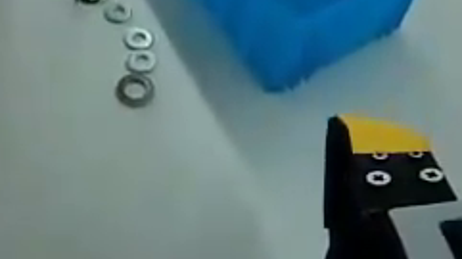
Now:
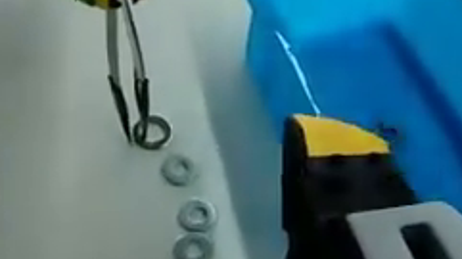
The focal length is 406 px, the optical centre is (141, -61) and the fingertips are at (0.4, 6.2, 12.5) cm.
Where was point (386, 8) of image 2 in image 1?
out of view
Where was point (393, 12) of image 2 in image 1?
out of view
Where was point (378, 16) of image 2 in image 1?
out of view
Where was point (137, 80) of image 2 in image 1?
out of view
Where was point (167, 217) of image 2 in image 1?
[115, 44]
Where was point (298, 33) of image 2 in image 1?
out of view
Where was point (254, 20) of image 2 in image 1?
out of view
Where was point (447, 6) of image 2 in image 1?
out of view
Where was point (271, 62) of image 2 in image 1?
out of view
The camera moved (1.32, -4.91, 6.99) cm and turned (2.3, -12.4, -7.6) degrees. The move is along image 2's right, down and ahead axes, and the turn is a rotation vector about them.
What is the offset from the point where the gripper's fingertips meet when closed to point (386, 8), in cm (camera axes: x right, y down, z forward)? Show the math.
In image 1: out of view, so can't triangulate
Depth: about 22.1 cm
Right of the camera: about 15.5 cm
Down from the camera: about 4.4 cm
Offset = (right, down, depth) - fingertips = (15.5, 4.4, 22.1) - (0.4, 6.2, 12.5) = (15.1, -1.8, 9.6) cm
Between the fingers? no
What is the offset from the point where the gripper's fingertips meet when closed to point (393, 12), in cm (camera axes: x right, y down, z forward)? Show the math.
In image 1: out of view, so can't triangulate
Depth: about 22.0 cm
Right of the camera: about 16.1 cm
Down from the camera: about 4.7 cm
Offset = (right, down, depth) - fingertips = (16.1, 4.7, 22.0) - (0.4, 6.2, 12.5) = (15.7, -1.5, 9.5) cm
Between the fingers? no
